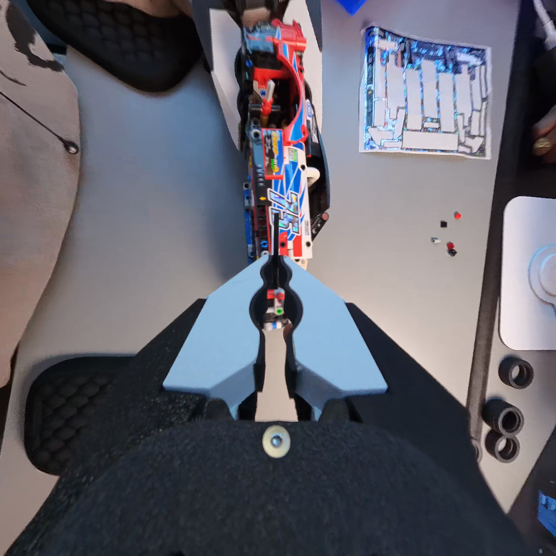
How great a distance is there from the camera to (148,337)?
0.283 m

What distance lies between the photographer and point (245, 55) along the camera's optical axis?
182 mm

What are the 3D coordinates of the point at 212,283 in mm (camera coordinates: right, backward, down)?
(-82, -292, 7)

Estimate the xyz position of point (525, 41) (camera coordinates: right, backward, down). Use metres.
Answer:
(0.366, -0.345, -0.349)

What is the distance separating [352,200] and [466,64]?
10.32 inches

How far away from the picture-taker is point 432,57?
326 mm

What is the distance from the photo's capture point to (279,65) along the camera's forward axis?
0.614 ft

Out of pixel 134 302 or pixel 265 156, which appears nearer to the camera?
pixel 265 156

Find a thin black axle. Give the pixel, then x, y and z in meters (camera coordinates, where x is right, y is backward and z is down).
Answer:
[275,234], at (-0.002, -0.161, -0.030)

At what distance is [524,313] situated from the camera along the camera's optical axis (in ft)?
1.133

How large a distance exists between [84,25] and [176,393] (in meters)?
0.407

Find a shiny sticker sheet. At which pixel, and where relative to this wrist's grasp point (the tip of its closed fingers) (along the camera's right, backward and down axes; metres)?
(421, 90), offset (0.197, -0.169, -0.244)

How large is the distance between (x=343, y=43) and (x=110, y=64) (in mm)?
290

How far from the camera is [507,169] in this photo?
344 millimetres

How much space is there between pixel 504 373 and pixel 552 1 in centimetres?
55.1

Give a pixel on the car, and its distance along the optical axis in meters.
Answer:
(288, 180), 0.182 meters

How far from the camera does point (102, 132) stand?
275mm

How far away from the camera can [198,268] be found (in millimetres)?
290

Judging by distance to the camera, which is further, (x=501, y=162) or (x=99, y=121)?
(x=501, y=162)

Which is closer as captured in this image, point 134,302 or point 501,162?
point 134,302
